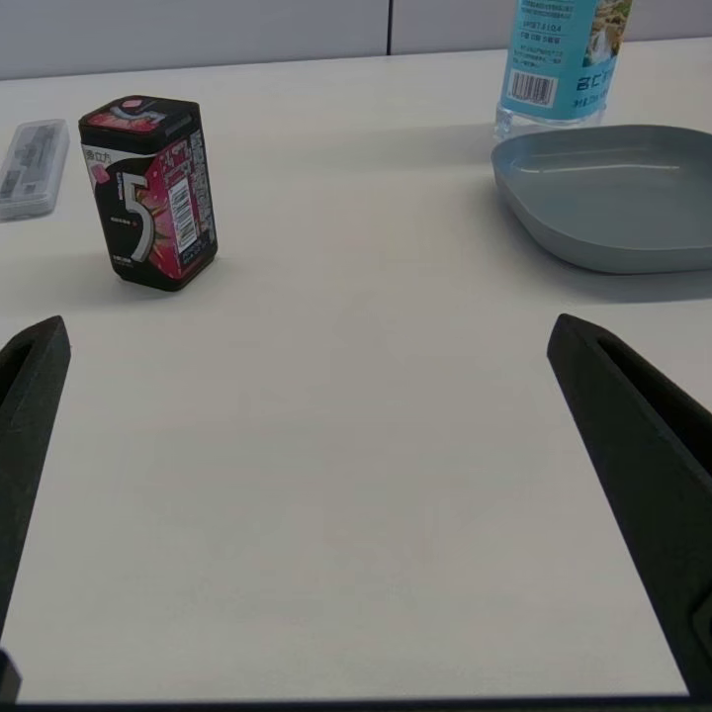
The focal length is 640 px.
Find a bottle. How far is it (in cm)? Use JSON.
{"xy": [570, 31], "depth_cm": 36.3}
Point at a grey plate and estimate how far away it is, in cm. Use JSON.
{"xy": [640, 199], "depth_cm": 34.8}
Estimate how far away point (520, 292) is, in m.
0.297
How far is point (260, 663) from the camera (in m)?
0.176
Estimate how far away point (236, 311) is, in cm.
30.1
